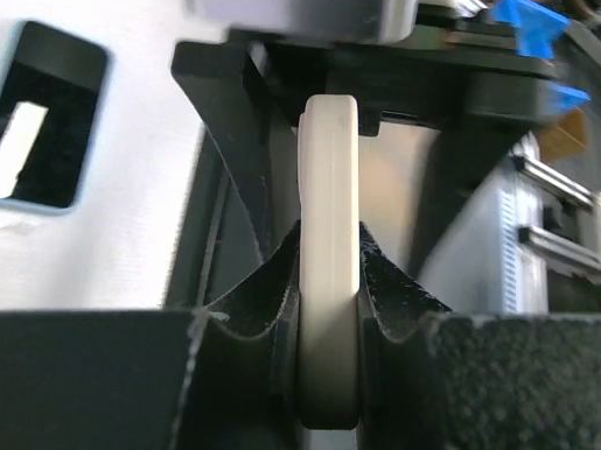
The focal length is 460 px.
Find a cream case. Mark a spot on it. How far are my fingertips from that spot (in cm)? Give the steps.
Where the fingertips would meet: at (331, 230), depth ≈ 14.9 cm
Cream case: at (330, 241), depth ≈ 9.4 cm
Ahead = object depth - fingertip depth = 9.4 - 14.9 = -5.5 cm
Right of the fingertips ≈ 0.1 cm
Down from the fingertips ≈ -0.4 cm
Distance = sqrt(ahead^2 + right^2 + down^2) = sqrt((-5.5)^2 + 0.1^2 + (-0.4)^2) = 5.5 cm
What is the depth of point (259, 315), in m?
0.07
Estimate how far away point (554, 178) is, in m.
0.84
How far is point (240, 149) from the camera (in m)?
0.16
